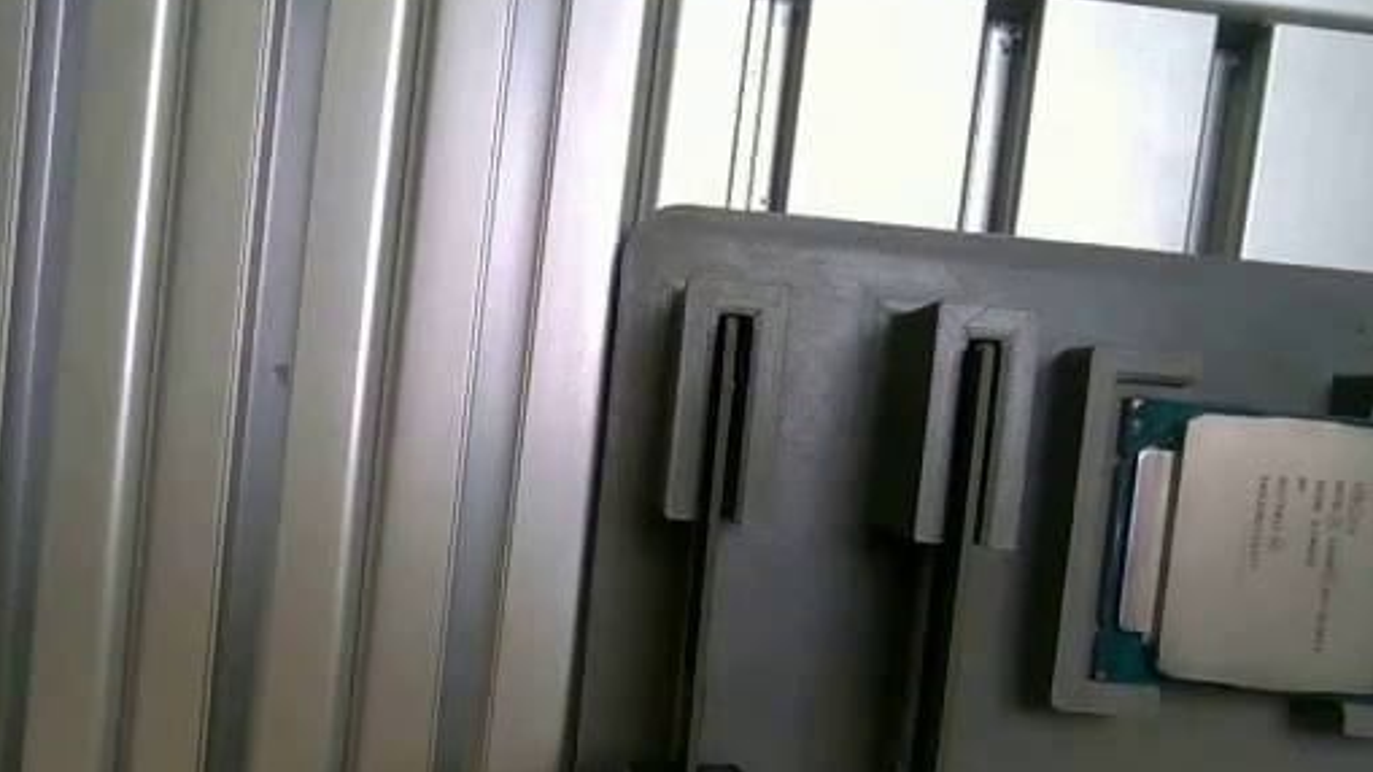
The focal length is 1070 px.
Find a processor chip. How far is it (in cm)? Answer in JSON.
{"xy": [1290, 535], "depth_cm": 16.2}
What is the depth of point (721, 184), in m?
0.18
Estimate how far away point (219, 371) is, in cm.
18.2
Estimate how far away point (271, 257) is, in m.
0.18
